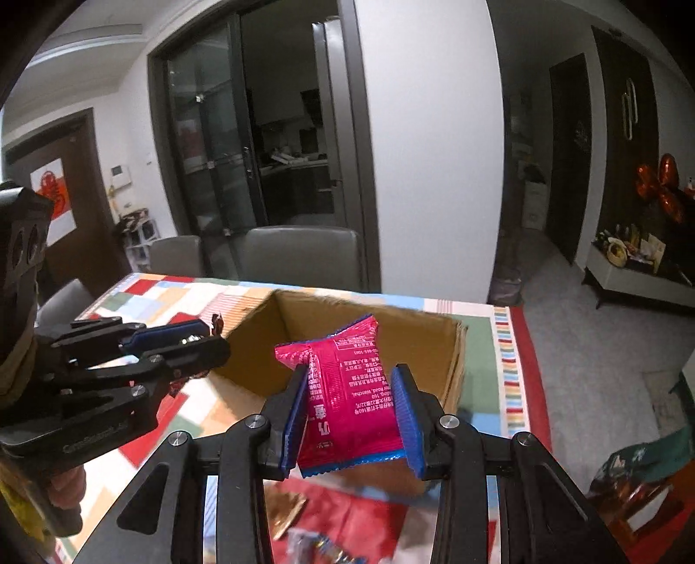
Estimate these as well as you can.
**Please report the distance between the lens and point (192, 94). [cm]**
116.0 cm.

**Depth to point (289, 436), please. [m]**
0.073 m.

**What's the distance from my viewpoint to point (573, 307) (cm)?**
149.0 cm.

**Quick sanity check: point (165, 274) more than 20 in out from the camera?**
Yes.

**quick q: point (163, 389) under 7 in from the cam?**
Yes.

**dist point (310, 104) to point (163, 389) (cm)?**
380.9 cm.

